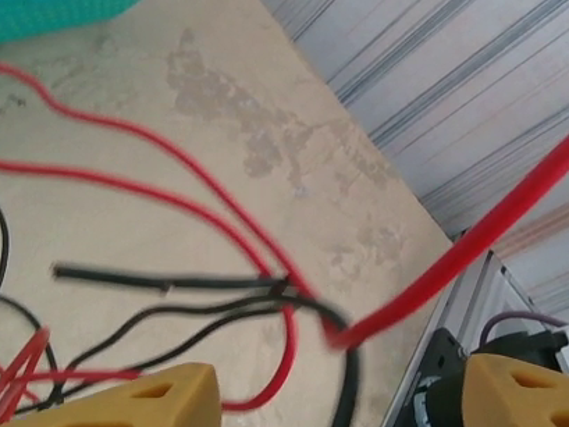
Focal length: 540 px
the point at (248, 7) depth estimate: 0.642 m.
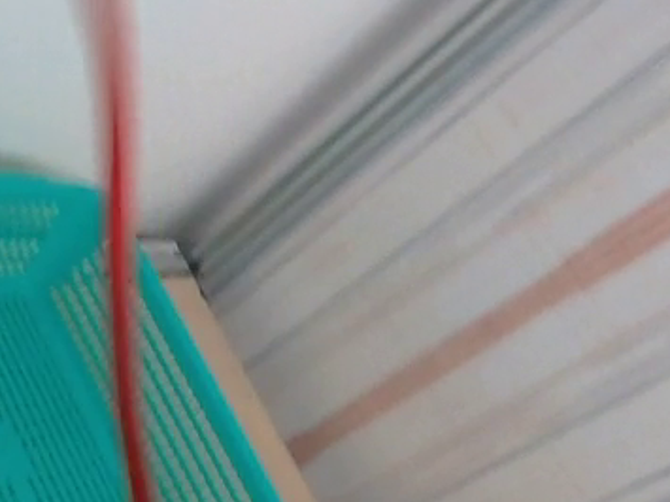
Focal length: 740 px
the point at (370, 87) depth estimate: 0.797 m.
